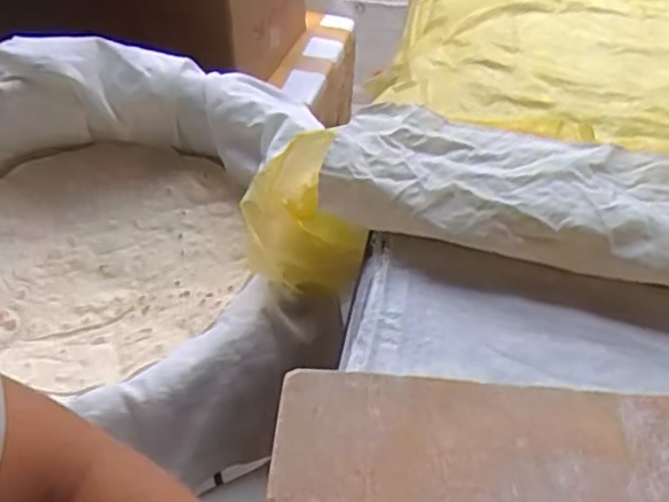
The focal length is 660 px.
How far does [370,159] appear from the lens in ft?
1.733

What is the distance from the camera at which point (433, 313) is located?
0.492 meters

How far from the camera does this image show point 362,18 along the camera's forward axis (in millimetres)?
1311

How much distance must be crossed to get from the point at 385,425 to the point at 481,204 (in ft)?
0.601

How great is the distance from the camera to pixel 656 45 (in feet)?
2.227

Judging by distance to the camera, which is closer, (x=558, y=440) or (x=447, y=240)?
(x=558, y=440)

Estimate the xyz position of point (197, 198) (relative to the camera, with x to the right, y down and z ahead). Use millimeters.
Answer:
(-148, -57, 727)

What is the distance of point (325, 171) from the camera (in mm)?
525

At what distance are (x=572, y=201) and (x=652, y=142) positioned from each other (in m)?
0.137

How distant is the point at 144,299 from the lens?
2.155 ft

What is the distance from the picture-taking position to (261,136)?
70.6 centimetres

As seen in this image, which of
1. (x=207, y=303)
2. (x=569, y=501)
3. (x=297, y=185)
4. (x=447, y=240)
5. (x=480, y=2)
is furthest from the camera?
(x=480, y=2)

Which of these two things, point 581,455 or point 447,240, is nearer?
point 581,455

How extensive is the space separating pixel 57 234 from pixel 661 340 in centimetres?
57.6

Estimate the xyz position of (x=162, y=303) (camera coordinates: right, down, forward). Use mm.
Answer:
(-166, 50, 651)

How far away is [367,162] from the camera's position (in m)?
0.528

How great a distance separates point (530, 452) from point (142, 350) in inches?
14.05

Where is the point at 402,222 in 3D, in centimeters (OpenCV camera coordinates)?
(5.3, -2.2, 51.2)

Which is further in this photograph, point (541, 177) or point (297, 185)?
point (297, 185)

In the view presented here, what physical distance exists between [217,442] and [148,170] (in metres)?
0.351

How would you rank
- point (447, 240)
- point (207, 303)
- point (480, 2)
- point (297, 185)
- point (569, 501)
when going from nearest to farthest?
point (569, 501) → point (447, 240) → point (297, 185) → point (207, 303) → point (480, 2)

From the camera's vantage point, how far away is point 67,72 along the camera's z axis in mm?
693

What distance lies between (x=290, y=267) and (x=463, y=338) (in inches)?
7.12
